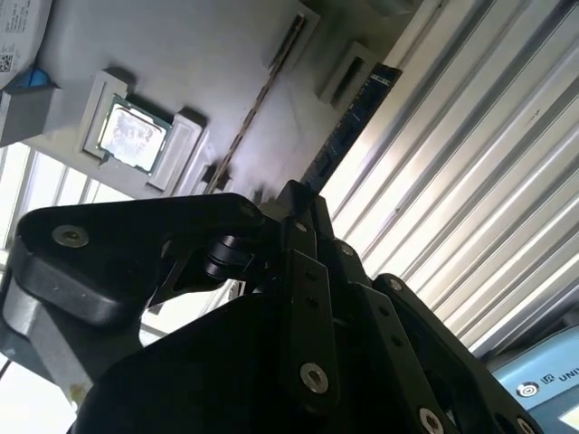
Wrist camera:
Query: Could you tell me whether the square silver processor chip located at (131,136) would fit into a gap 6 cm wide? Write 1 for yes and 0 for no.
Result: 1
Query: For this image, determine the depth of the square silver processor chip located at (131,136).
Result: 21.2 cm
